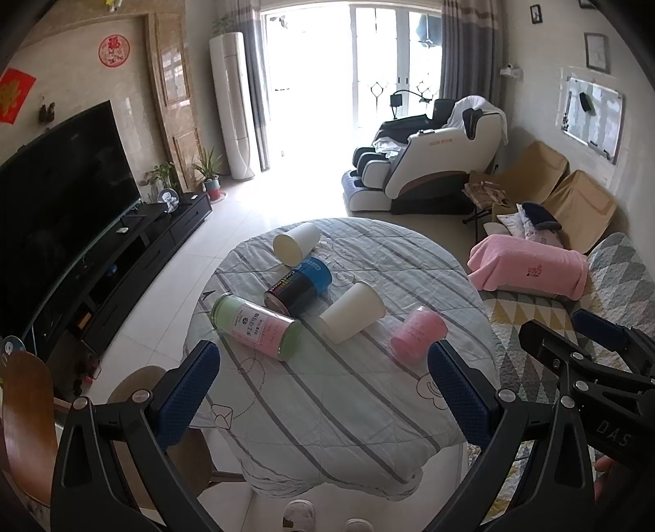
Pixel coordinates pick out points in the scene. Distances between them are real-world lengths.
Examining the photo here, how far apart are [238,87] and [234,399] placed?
2.706 metres

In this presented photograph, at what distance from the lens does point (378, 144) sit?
1988 millimetres

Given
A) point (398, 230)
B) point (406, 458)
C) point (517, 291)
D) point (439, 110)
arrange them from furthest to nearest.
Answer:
1. point (439, 110)
2. point (517, 291)
3. point (398, 230)
4. point (406, 458)

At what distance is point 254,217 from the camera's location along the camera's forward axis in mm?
2029

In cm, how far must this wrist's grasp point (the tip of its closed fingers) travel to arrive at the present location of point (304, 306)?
28.4

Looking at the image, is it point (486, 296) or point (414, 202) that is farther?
point (414, 202)

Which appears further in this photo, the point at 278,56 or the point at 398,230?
the point at 278,56

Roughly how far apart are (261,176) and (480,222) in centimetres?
232.0

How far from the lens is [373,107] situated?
93.47 inches

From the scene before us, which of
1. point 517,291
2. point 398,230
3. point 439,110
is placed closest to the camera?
point 398,230

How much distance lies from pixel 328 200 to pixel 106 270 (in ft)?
6.000

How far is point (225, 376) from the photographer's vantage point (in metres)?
0.342

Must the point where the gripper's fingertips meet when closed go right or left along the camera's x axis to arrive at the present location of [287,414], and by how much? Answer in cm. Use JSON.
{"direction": "left", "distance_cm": 4.7}

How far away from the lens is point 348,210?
2.030m

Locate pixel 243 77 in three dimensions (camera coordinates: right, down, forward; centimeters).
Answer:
(-79.9, -195.2, 192.7)

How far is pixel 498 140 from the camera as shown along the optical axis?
4.866ft

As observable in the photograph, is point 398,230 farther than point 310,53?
No

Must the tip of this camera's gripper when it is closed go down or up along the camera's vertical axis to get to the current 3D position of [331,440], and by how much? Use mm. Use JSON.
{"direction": "down", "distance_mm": 186}

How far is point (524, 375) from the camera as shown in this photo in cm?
58.5

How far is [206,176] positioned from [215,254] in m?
1.066

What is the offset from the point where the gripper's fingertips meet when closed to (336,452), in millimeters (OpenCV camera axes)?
(19, 198, 129)

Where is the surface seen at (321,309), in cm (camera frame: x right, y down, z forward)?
(-0.1, 7.0, 43.4)

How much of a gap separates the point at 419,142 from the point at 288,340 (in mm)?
1639

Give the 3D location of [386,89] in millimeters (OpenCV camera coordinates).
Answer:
(709, -1985, 2193)

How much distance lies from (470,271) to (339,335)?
1.437m

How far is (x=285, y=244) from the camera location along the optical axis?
49.1cm

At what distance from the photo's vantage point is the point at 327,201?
216.1 cm
